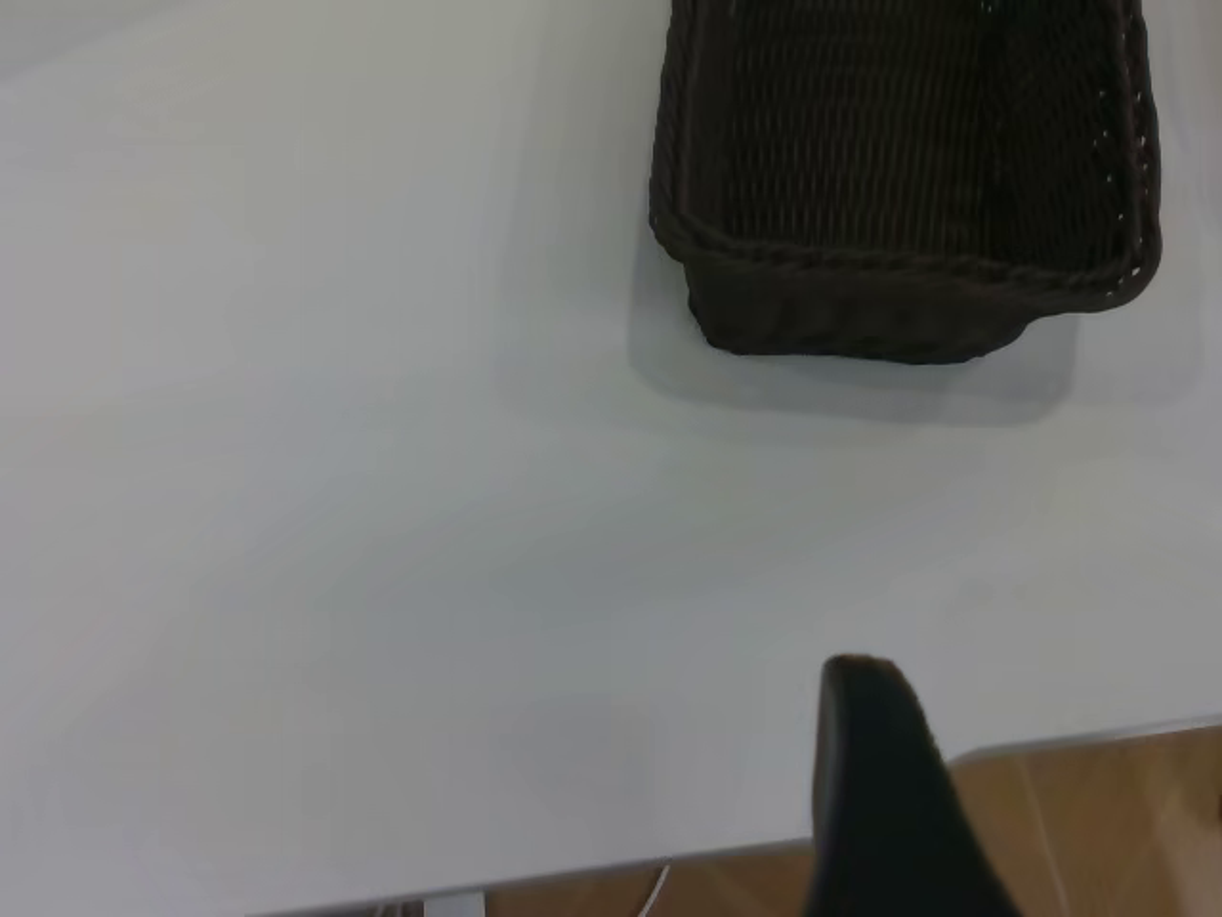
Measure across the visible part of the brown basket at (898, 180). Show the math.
Physical span ≈ 19.6 cm
Opposite edges: (652, 181), (1158, 181)
Span in pixels = 1158 - 652 = 506 px
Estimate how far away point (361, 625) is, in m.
0.50
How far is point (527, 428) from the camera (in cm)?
53.4
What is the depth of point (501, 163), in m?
0.60
